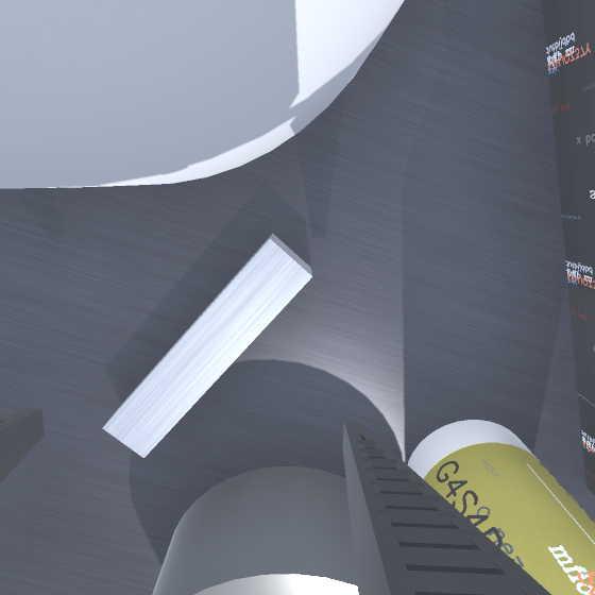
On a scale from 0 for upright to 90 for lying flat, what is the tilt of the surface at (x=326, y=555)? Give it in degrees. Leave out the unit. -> 0
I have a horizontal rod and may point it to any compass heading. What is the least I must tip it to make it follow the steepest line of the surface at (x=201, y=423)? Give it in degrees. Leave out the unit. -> 0
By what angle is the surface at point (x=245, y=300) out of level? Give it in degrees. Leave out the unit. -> 0
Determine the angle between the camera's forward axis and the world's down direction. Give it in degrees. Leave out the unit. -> 15
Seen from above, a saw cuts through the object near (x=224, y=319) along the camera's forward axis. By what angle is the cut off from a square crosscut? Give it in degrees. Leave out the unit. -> 48
